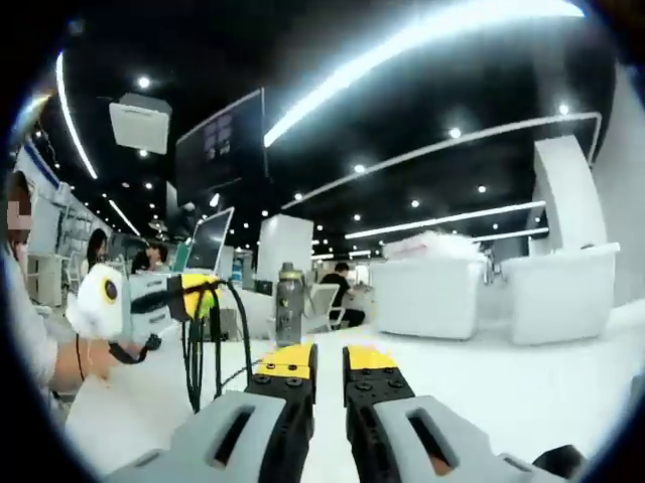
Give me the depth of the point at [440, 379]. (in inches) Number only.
12.1
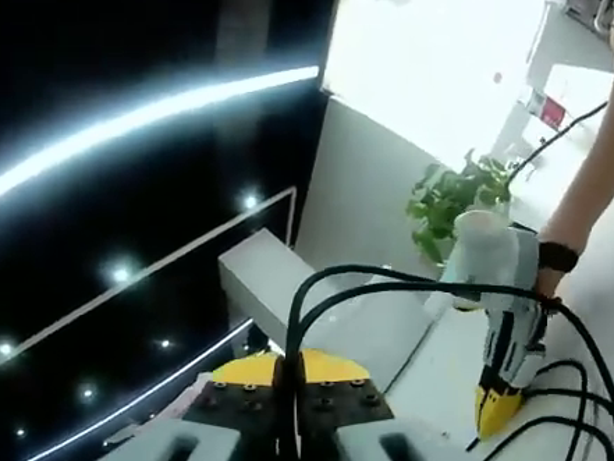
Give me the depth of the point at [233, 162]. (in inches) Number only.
115.6
